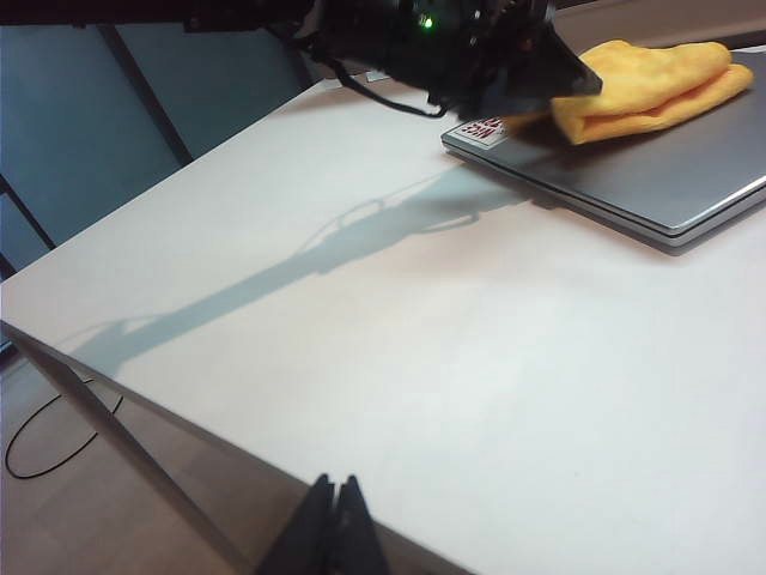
Along the gripper's pointing direction, the folded rag at 652,74 lies ahead of the fingertips by 39 cm.
Compared with the jaws, the laptop at 670,174 is off to the right.
For the fingers to line up with the folded rag at 652,74, the hand should shift 21 cm right.
Only counting the approach direction, the laptop at 670,174 is forward of the fingertip plane by 28 cm.
